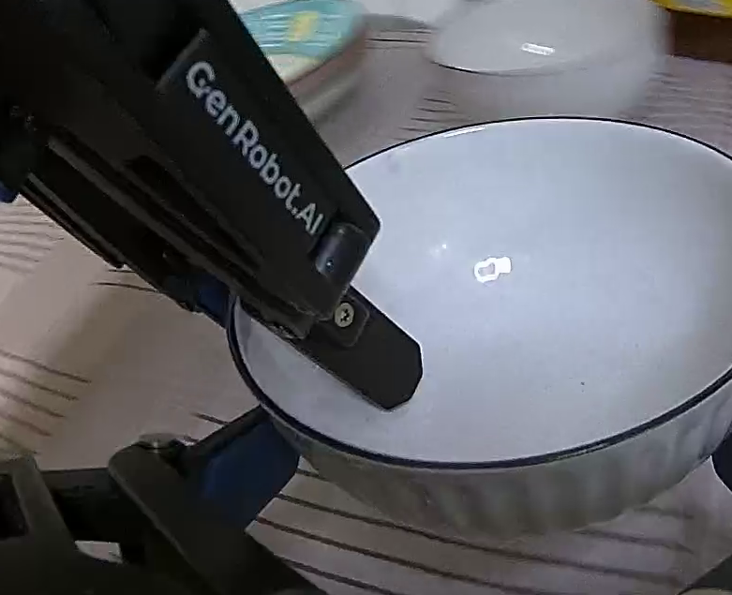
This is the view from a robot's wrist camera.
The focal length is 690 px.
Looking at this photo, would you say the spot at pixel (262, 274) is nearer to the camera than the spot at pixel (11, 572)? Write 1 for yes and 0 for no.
0
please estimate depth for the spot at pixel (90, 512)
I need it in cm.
~8.7 centimeters
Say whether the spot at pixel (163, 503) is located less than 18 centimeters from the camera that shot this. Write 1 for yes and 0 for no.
1
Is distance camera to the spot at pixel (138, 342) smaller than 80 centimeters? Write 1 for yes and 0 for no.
1
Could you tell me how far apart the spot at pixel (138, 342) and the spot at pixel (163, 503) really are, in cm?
~26.0 centimeters
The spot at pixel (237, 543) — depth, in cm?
~7.3 centimeters
